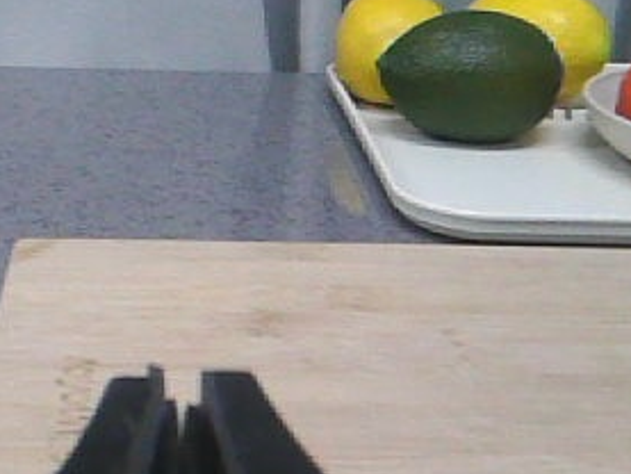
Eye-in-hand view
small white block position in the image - Not in view
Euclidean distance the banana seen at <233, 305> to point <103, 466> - Banana not visible
